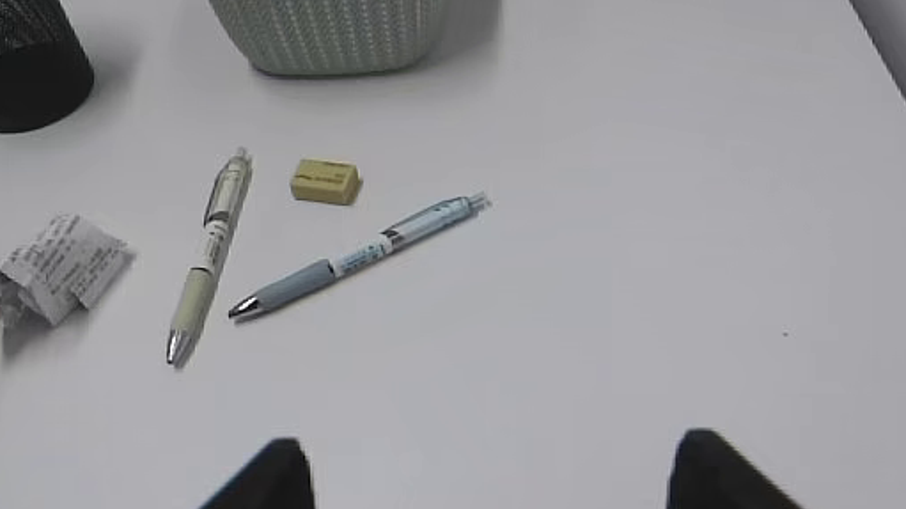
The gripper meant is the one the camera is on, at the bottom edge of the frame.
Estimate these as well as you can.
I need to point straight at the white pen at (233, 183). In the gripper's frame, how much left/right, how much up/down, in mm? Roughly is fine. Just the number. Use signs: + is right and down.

[-133, 55]

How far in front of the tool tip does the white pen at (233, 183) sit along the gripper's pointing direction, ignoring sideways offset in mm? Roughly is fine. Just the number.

363

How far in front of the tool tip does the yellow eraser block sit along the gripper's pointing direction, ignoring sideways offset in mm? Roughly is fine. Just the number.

352

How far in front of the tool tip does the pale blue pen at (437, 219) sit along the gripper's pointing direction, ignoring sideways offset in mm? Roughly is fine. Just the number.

329

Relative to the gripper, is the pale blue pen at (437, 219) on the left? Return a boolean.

True

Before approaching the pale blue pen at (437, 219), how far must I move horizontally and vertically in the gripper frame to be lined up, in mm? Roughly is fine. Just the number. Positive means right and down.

[-23, 65]

